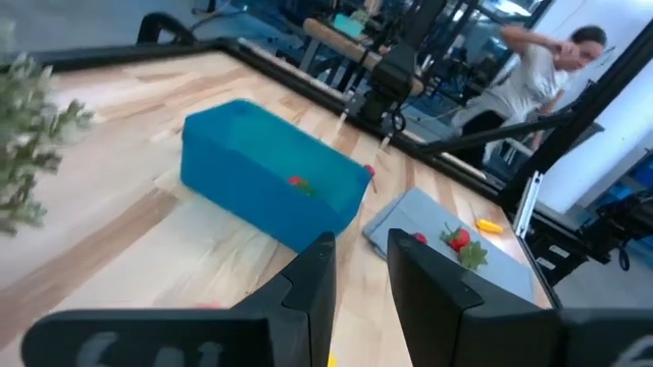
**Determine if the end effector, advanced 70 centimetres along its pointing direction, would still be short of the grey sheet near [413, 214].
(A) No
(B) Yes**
(A)

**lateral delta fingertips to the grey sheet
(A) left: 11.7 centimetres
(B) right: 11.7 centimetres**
(B)

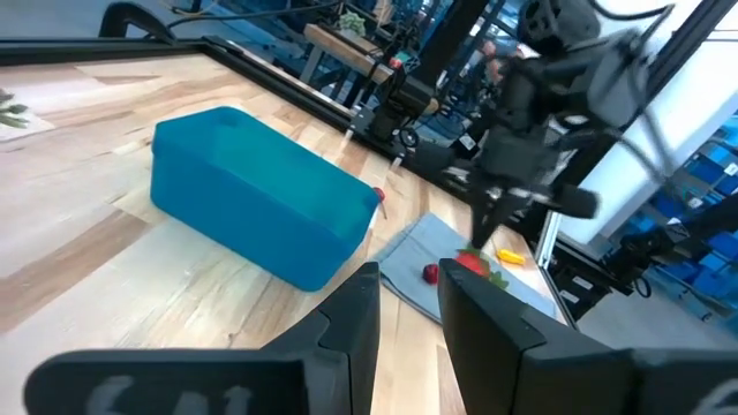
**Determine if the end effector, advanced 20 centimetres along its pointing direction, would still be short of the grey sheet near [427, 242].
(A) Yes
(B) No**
(A)

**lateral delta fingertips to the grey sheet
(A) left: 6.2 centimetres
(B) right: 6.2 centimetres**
(B)

